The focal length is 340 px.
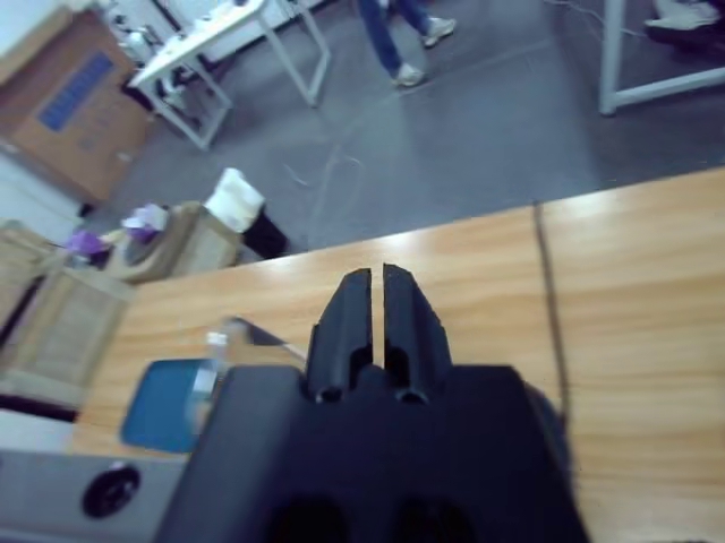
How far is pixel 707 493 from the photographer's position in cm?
29.2

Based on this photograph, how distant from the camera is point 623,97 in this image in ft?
4.61

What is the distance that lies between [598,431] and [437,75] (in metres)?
2.41

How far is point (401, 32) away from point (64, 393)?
10.431 feet

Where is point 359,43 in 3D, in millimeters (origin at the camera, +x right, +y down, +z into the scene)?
(-107, -2167, 2963)

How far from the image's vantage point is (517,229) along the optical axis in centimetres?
51.2

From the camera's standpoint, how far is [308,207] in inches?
82.08

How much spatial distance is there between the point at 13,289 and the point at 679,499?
1369 millimetres

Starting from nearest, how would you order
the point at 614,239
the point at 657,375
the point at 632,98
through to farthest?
the point at 657,375 < the point at 614,239 < the point at 632,98

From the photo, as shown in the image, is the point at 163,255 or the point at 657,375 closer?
the point at 657,375

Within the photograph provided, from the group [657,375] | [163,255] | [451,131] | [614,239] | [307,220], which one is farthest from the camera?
[307,220]

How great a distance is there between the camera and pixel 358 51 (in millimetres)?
2894

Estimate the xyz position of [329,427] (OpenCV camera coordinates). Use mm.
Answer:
(-6, 21, 50)

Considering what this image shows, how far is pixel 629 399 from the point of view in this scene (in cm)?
35.4

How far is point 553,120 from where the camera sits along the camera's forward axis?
1592 millimetres

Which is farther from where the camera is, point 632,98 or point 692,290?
point 632,98

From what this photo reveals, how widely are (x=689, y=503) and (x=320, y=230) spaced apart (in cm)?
181.6

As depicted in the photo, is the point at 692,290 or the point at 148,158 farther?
the point at 148,158

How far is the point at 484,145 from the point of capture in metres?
1.70

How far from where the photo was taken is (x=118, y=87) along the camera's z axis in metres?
3.96

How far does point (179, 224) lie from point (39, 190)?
362.3 centimetres

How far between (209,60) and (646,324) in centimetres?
535.8

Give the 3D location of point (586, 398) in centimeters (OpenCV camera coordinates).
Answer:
(23.8, 12.3, 37.2)
